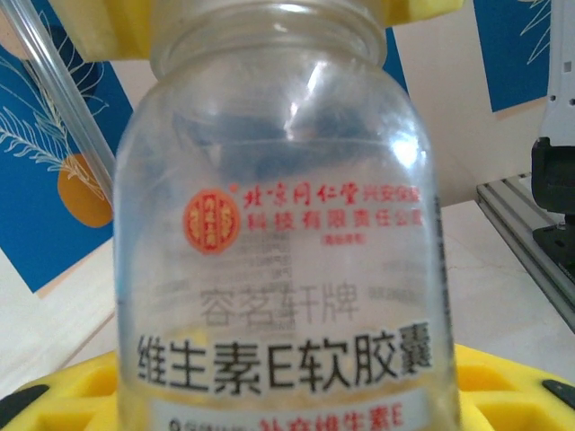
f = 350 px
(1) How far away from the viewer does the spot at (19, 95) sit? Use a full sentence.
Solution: The depth of the spot at (19, 95) is 67.0 centimeters.
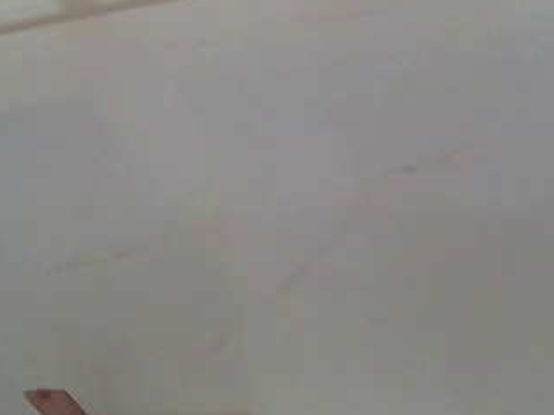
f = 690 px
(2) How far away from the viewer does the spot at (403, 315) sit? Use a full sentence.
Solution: The depth of the spot at (403, 315) is 38.3 centimeters.
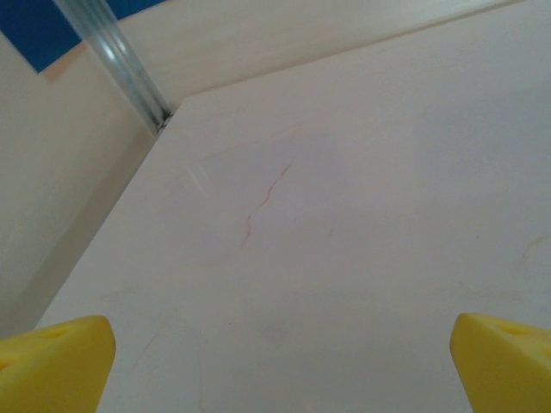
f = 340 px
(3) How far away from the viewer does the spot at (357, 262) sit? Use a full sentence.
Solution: The depth of the spot at (357, 262) is 21.8 centimeters.
